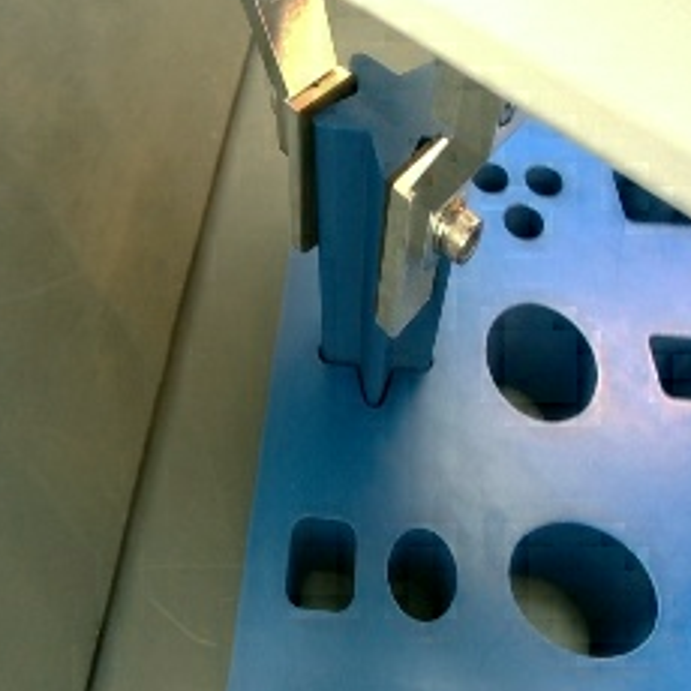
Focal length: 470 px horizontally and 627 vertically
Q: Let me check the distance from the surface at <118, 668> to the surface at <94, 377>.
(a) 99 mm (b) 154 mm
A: a
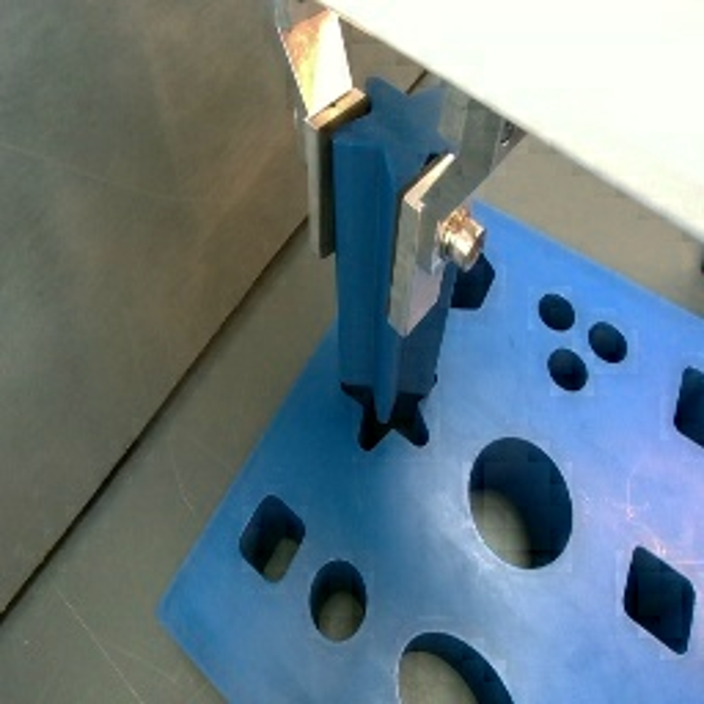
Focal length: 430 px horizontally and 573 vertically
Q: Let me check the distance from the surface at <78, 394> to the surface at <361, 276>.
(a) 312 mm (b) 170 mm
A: b
